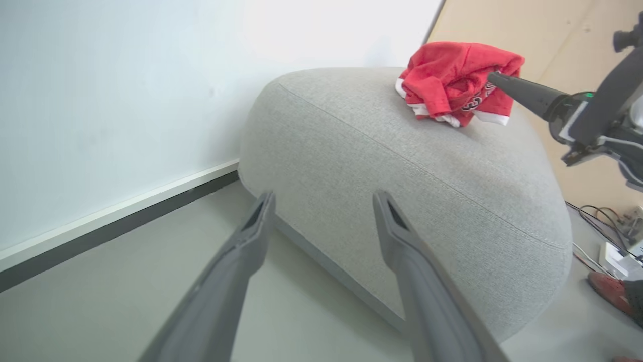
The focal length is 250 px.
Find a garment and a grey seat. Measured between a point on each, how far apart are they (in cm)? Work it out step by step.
Garment: pixel (443, 86), depth ≈ 34.7 cm
Grey seat: pixel (338, 144), depth ≈ 35.4 cm
Gap across the image ≈ 17.2 cm
Depth gap = 35.4 - 34.7 = 0.7 cm
Total distance = √(gap across the image² + depth gap²) = √(17.2² + 0.7²) = 17.2 cm
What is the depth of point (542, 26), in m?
0.929
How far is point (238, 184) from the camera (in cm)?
61.9
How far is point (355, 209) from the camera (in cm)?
35.4
